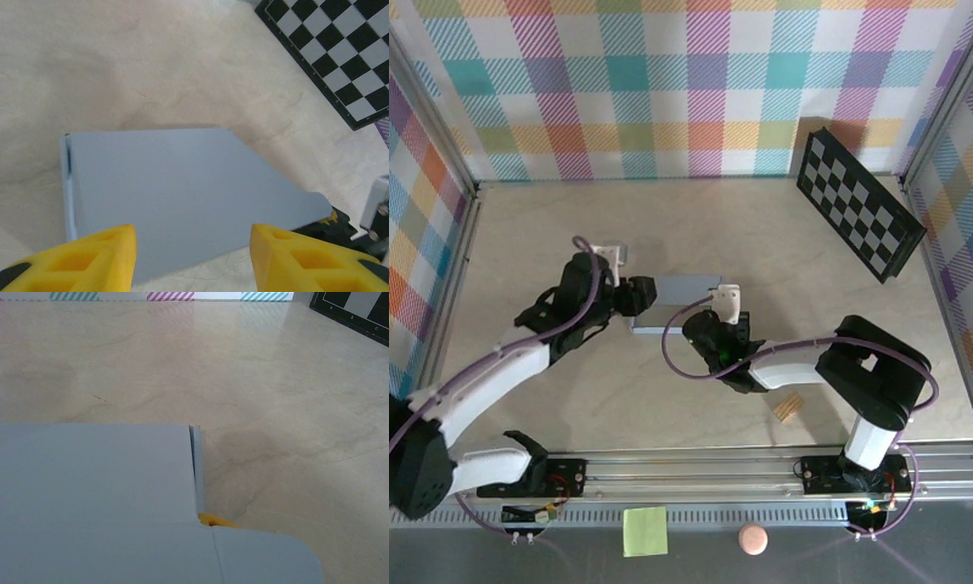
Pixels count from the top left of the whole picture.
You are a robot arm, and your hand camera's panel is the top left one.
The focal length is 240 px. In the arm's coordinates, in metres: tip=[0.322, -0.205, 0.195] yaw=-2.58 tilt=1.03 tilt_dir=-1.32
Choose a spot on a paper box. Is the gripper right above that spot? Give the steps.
Paper box: pixel (182, 194)
Going straight down, the gripper lands at: (147, 250)
Gap right in the image ≈ 0.033 m
Gap up in the image ≈ 0.045 m
Image right, in the arm's axes = (cos(yaw), sin(yaw)) = (cos(-2.58), sin(-2.58)) = (-0.846, -0.533)
Image up, in the arm's axes = (-sin(yaw), cos(yaw)) = (0.533, -0.846)
Move = gap right × image right + gap up × image up = 0.033 × (-0.846, -0.533) + 0.045 × (0.533, -0.846) = (-0.004, -0.056) m
Goal = tip + move = (0.322, -0.205) + (-0.004, -0.056) = (0.318, -0.261) m
Length of the move = √((-0.004)² + (-0.056)²) = 0.056 m
Lined up (within 0.02 m)? 0.056 ≥ 0.02, so no
